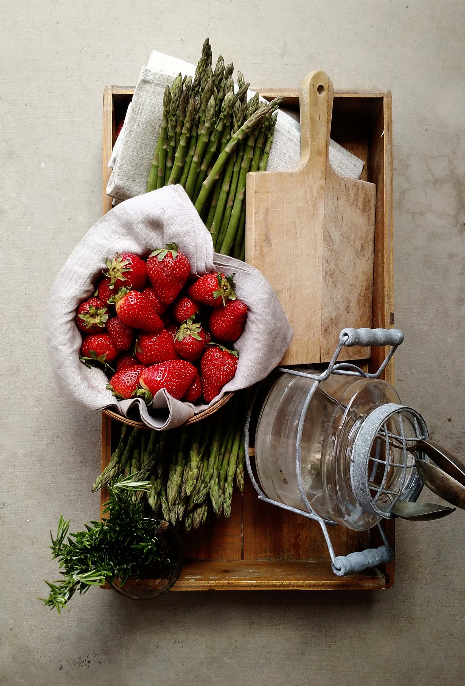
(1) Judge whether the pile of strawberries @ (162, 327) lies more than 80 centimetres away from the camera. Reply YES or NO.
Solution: NO
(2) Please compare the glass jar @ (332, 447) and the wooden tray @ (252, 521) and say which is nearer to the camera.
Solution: the glass jar
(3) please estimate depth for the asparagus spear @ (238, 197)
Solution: approx. 70.1 centimetres
